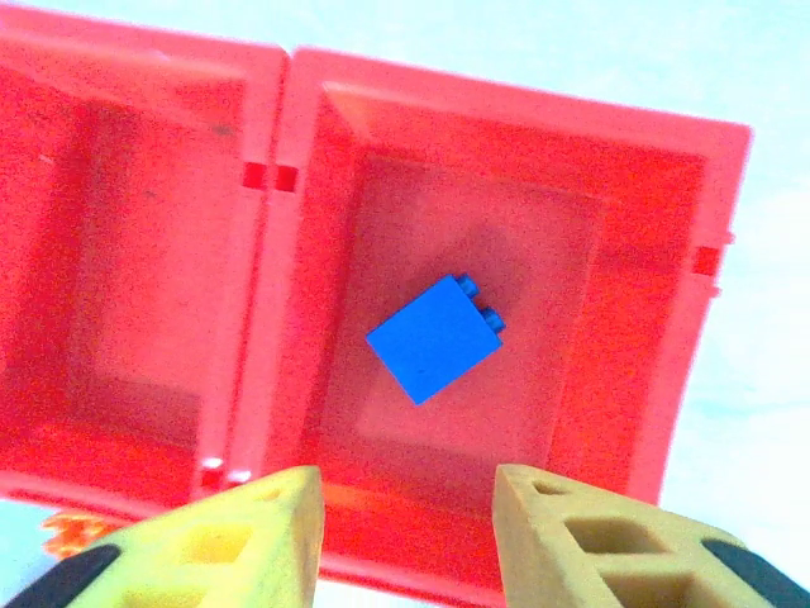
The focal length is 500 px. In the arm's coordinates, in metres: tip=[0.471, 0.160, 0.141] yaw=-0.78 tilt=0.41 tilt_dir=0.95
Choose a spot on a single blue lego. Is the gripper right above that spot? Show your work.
Single blue lego: at (436, 338)
Where the gripper would land: (422, 391)
Gap right in the image: about 0.005 m
Gap up in the image: about 0.019 m
Image right, in the arm's axes = (cos(yaw), sin(yaw)) = (cos(-0.78), sin(-0.78)) = (0.711, -0.703)
Image up, in the arm's axes = (-sin(yaw), cos(yaw)) = (0.703, 0.711)
Move = gap right * image right + gap up * image up = 0.005 * (0.711, -0.703) + 0.019 * (0.703, 0.711) = (0.017, 0.010) m
Goal = tip + move = (0.471, 0.160) + (0.017, 0.010) = (0.488, 0.170) m
Distance to move = sqrt(0.017^2 + 0.010^2) = 0.01972 m
Lined up (within 0.02 m)? 0.01972 < 0.02, so yes
